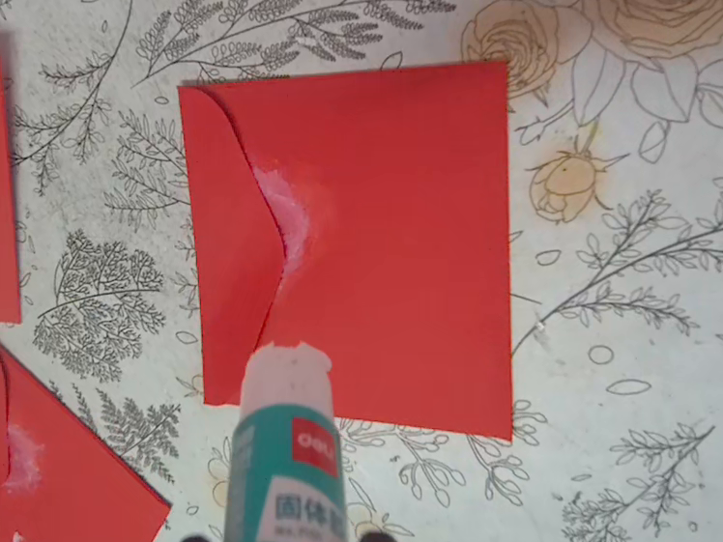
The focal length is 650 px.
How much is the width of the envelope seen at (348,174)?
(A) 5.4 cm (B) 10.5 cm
B
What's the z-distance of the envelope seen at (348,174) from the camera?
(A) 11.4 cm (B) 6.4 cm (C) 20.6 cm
C
